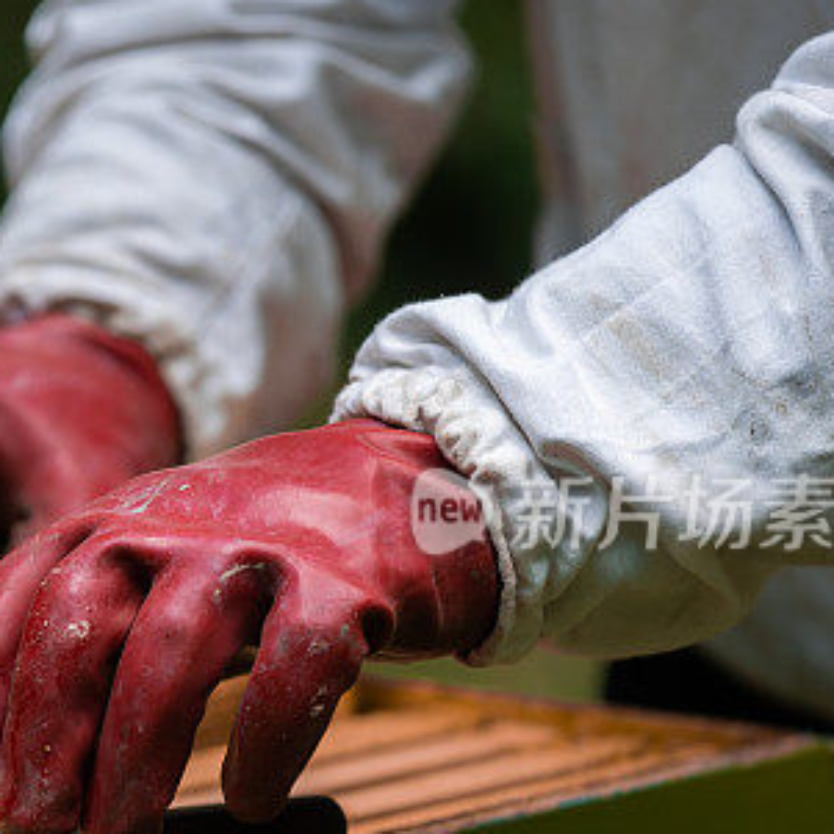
> From where the camera stands, is point (444, 375) or point (829, 624) closer?
point (444, 375)
> Can you tell how much farther the camera is from point (372, 178) than from point (394, 558) in mm? Roughly is fine. Number only.
527
> Camera distance of the elastic cuff at (486, 477) in mm? Roughly is fine. Number only.
1110
> Depth estimate for the red rubber glove at (187, 613), please. Report lengths in mm. Roughly is fine. Number only.
1076
